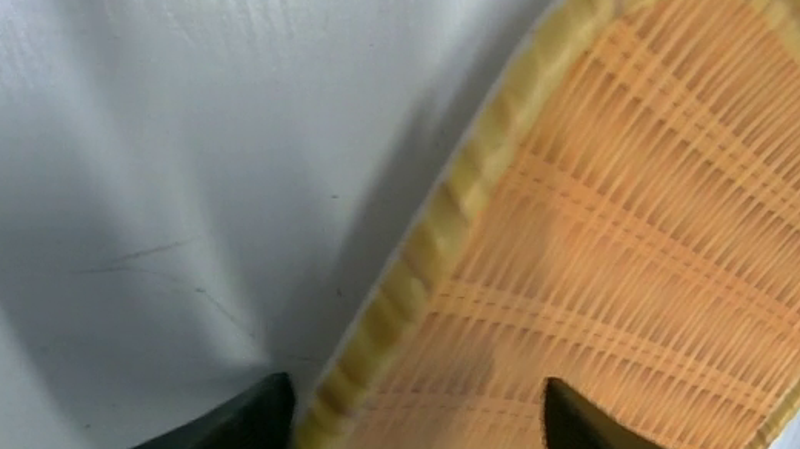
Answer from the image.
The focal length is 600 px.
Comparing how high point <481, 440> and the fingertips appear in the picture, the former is lower.
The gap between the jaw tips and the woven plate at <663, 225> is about 0.079 m.
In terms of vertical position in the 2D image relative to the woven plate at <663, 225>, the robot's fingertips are further down.
